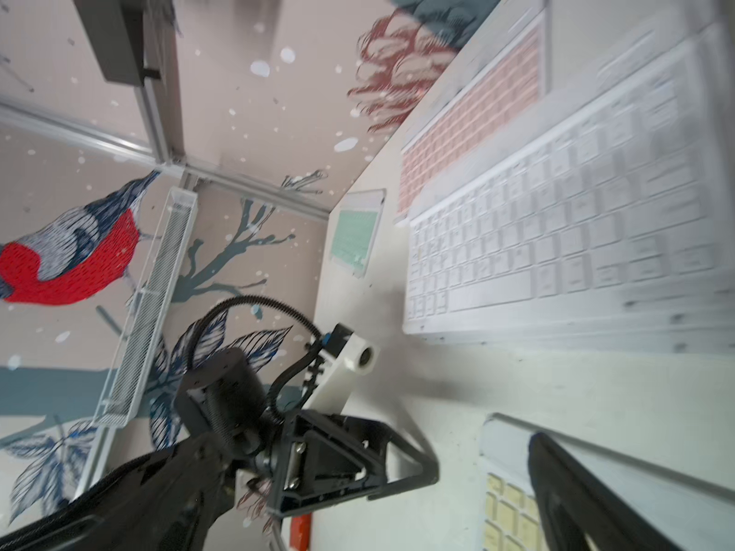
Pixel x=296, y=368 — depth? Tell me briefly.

It's roughly 31.1 cm from the lens.

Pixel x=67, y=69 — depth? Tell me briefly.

It's roughly 56.7 cm from the lens.

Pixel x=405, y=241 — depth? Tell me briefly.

It's roughly 43.2 cm from the lens.

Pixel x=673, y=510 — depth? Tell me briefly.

It's roughly 14.2 cm from the lens.

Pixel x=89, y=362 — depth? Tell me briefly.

It's roughly 64.6 cm from the lens.

